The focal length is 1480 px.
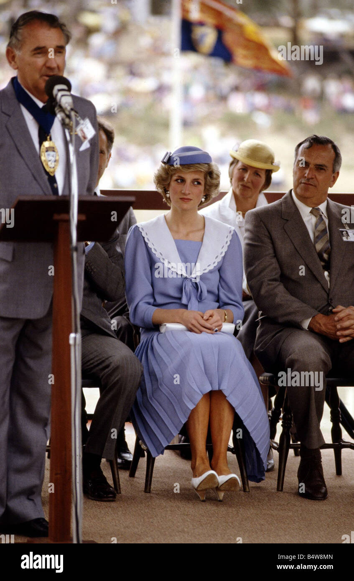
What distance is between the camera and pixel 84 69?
102 feet

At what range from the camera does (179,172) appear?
635 centimetres

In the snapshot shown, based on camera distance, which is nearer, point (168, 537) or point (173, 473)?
point (168, 537)

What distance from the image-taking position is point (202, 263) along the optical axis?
634 cm

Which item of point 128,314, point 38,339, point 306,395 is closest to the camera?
point 38,339

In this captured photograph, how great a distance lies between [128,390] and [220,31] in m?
23.3

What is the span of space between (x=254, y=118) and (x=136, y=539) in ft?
93.5

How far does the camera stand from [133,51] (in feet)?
104

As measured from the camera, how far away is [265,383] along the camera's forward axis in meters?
6.36

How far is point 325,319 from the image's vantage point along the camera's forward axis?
6.34 meters

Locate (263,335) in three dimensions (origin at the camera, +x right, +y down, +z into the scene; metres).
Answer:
(0.39, 0.20, 6.57)

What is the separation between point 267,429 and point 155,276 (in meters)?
0.83

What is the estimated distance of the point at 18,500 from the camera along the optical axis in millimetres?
4820

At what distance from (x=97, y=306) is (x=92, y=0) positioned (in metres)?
27.6

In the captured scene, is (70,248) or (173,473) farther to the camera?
(173,473)

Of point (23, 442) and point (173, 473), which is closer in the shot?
point (23, 442)

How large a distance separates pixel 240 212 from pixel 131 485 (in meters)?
2.02

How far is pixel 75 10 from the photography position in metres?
31.9

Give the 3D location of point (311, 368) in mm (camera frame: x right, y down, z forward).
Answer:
(547, 318, 6012)

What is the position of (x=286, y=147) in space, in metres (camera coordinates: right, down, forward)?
(2.37, -3.08, 32.03)

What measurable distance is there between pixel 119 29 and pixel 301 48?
6.31 metres

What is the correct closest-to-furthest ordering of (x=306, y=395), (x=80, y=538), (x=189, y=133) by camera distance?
(x=80, y=538), (x=306, y=395), (x=189, y=133)

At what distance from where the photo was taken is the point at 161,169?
6.51 meters
